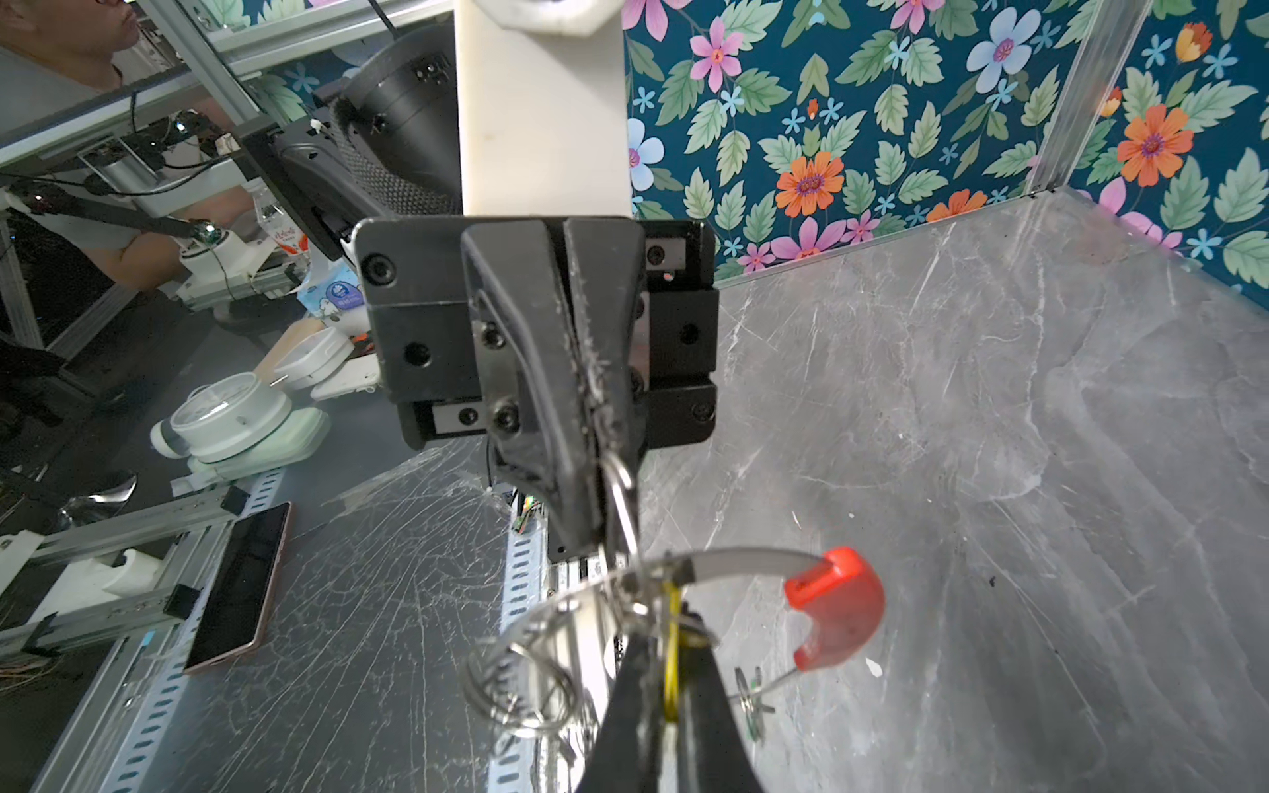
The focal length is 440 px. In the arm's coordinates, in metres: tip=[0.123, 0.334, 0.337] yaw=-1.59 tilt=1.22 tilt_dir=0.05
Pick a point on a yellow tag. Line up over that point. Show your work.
Yellow tag: at (673, 653)
Where the gripper would land: (660, 636)
Error right in the picture ≈ 0.006 m
Error up in the picture ≈ -0.008 m
Picture right, in the arm's axes = (cos(yaw), sin(yaw)) = (cos(-1.59), sin(-1.59)) = (-0.019, -1.000)
Picture up, in the arm's axes = (-sin(yaw), cos(yaw)) = (1.000, -0.019)
Move = error right × picture right + error up × picture up = 0.006 × (-0.019, -1.000) + (-0.008) × (1.000, -0.019) = (-0.008, -0.006) m
Goal = tip + move = (0.123, 0.334) + (-0.008, -0.006) = (0.115, 0.328) m
Length of the move = √((-0.008)² + (-0.006)²) = 0.010 m
Lined up before moving (within 0.02 m)? 0.010 < 0.02, so yes
